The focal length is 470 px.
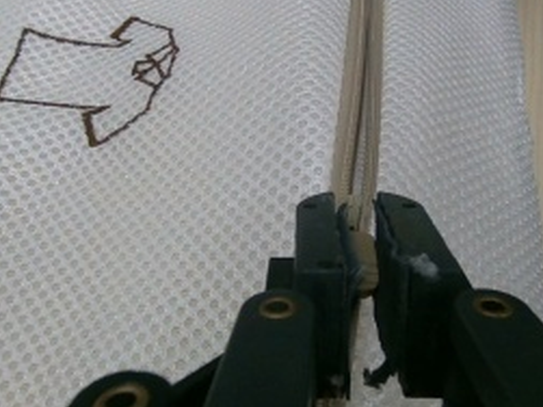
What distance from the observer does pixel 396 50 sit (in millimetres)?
190

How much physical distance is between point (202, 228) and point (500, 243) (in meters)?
0.103

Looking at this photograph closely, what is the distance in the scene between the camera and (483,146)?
6.90 inches

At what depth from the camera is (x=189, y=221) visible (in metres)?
0.160

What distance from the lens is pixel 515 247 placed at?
0.518ft

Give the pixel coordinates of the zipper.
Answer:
(358, 102)

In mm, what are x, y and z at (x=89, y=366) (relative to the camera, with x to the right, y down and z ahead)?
(-51, 47, 140)

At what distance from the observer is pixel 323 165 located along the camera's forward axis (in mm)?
167

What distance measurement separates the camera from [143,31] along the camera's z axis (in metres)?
0.200

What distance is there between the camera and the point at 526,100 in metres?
0.190

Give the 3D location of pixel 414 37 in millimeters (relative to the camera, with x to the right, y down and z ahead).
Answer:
(61, -70, 194)

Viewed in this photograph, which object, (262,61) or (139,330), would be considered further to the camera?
(262,61)

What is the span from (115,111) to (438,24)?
139mm

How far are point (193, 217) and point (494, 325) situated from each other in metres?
0.113

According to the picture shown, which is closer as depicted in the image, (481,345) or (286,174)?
(481,345)

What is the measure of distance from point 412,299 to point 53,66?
173 mm

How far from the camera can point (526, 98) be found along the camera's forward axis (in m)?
0.190
